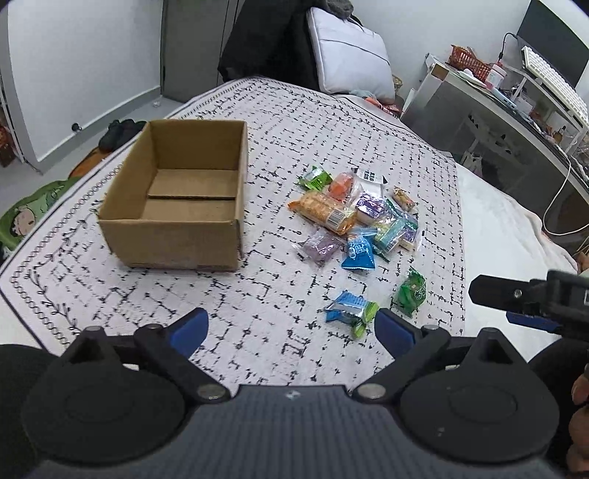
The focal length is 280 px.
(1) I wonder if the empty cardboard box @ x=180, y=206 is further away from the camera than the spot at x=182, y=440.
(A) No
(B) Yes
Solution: (B)
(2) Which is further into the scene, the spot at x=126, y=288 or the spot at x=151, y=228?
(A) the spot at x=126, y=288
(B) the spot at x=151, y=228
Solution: (A)
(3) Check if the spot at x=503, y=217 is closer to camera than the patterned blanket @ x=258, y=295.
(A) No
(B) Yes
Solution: (A)
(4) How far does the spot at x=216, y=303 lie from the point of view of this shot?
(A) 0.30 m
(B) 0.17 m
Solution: (A)
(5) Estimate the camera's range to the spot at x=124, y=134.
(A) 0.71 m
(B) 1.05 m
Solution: (B)
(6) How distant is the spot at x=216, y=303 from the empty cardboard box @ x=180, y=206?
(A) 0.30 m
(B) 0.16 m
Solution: (B)
